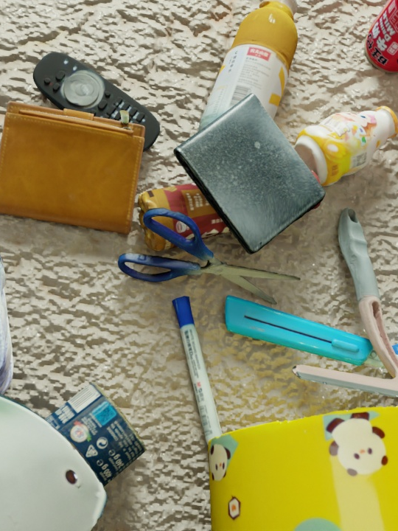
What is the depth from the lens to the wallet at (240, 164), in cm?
61.8
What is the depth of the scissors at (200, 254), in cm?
61.5
